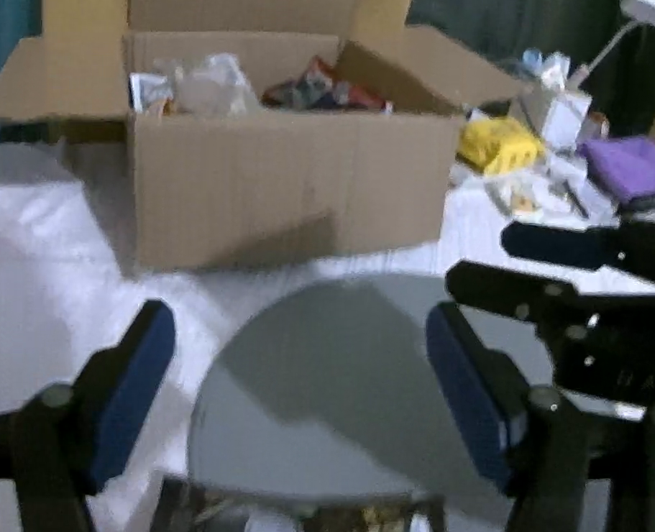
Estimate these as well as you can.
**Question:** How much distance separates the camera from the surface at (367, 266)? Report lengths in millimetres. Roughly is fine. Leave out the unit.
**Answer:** 378

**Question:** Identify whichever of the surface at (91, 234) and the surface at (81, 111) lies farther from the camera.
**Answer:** surface at (91, 234)

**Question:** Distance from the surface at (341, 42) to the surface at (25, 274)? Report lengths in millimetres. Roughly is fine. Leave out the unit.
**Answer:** 439

